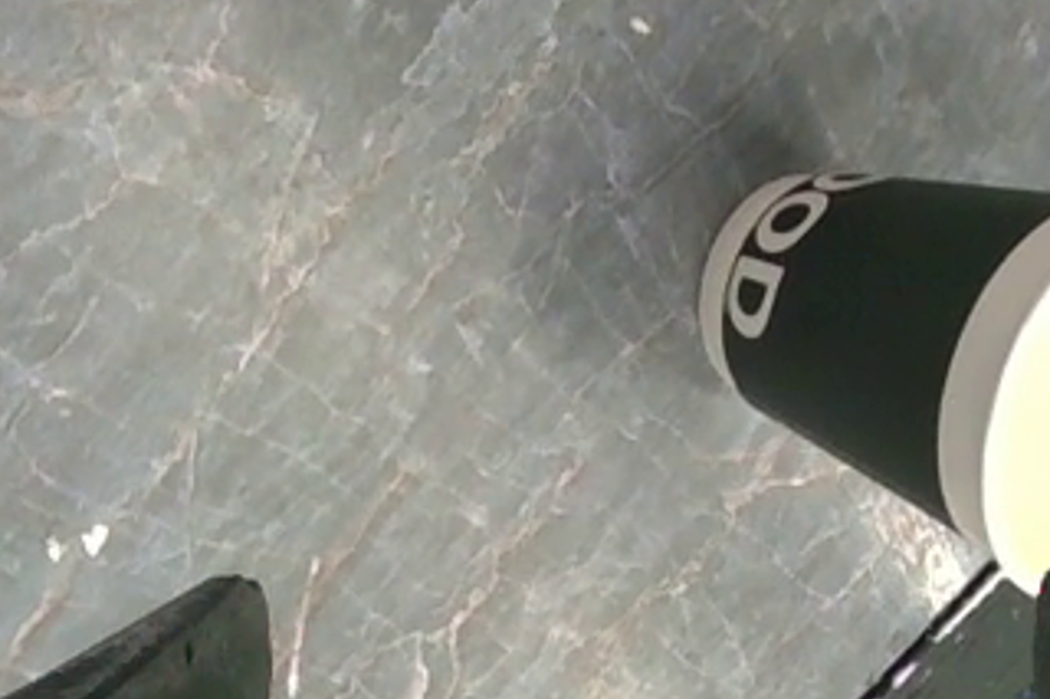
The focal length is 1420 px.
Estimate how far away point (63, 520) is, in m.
0.278
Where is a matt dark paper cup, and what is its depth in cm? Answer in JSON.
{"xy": [992, 336], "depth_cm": 27.1}
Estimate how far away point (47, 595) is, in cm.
28.1
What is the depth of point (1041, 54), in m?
0.411
